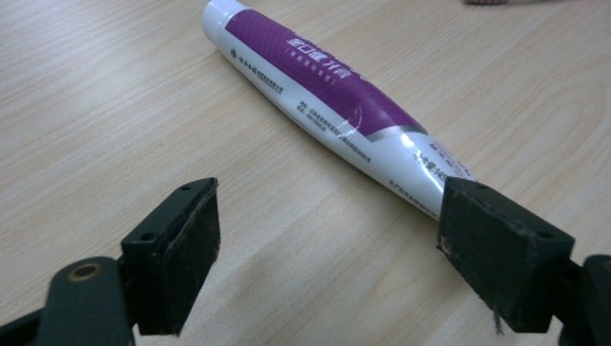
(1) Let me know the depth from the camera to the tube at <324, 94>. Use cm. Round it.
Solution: About 14 cm.
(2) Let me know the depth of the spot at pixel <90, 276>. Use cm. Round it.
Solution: About 6 cm.
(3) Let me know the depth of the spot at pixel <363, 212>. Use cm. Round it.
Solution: About 14 cm.
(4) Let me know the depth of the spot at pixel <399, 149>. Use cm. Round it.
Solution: About 13 cm.
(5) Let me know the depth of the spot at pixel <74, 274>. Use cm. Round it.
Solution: About 6 cm.
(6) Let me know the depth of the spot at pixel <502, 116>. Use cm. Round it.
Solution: About 16 cm.
